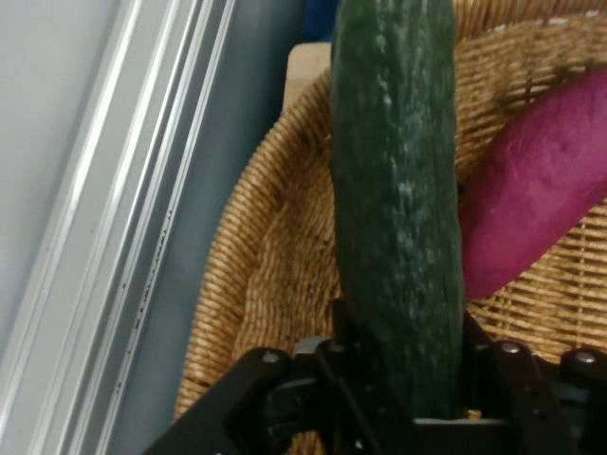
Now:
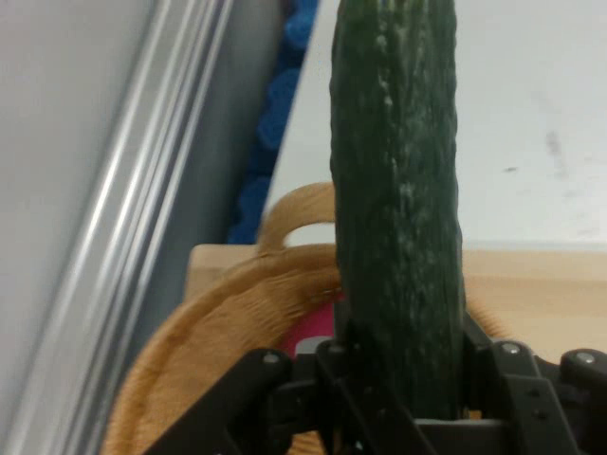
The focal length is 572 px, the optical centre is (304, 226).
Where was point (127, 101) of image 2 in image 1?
out of view
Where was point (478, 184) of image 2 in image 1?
out of view
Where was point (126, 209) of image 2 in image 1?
[168, 37]
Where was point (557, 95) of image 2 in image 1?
out of view
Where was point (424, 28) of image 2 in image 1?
moved
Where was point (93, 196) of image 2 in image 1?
[120, 21]
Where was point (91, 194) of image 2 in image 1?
[117, 18]
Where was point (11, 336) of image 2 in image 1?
[6, 201]
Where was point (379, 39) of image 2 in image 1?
moved
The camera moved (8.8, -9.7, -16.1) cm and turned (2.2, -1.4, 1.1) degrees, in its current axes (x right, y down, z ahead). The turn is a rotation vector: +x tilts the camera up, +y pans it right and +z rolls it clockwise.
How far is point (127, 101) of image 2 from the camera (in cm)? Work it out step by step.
Match in image 1: out of view, so can't triangulate
Estimated depth ≈ 60.1 cm
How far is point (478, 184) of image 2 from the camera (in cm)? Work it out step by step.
Match in image 1: out of view, so can't triangulate
Estimated depth ≈ 44.7 cm
